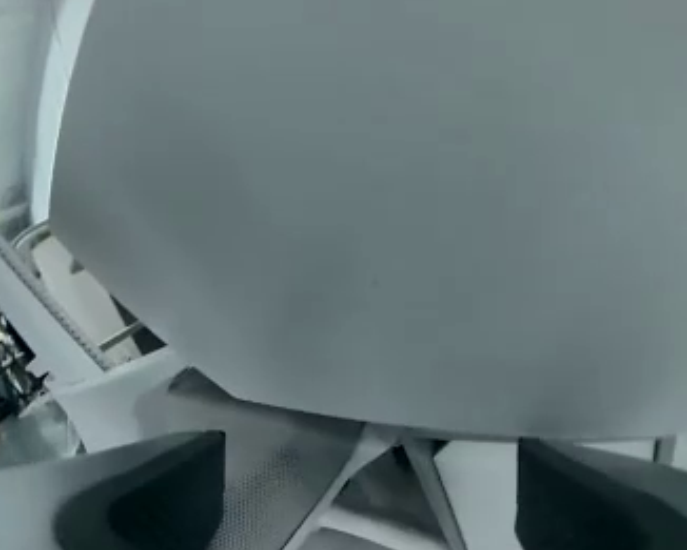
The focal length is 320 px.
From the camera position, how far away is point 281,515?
248 mm

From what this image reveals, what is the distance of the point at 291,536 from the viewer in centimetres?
24.6

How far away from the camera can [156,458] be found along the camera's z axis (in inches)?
2.34

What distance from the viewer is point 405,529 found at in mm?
393

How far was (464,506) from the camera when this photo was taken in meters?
0.267

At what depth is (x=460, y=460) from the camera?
0.249 metres

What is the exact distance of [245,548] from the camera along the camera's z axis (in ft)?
0.710

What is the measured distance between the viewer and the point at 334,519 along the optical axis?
0.420 meters
